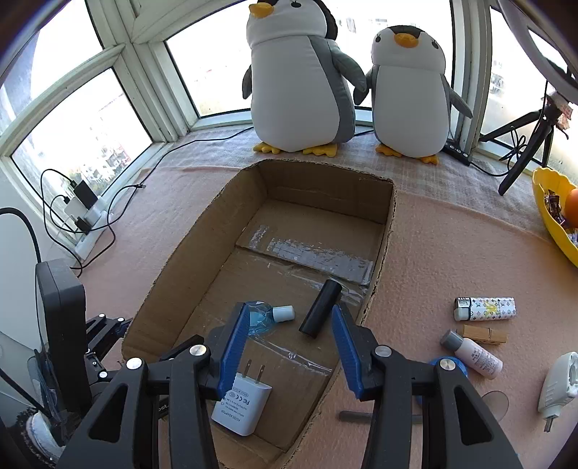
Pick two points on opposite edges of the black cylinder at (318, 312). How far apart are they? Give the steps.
Actual span ≈ 5.1 cm
Edges: (306, 334), (336, 281)
Span in the image = √((336 - 306)² + (334 - 281)²) = 61 px
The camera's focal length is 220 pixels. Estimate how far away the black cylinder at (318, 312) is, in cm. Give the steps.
Depth = focal length × actual span / span in the image = 220 × 5.1 / 61 = 18.4 cm
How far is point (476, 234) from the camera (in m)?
0.20
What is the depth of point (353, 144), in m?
0.33
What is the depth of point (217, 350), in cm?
7.7
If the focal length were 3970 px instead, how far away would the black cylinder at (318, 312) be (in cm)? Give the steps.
Depth = focal length × actual span / span in the image = 3970 × 5.1 / 61 = 331.9 cm
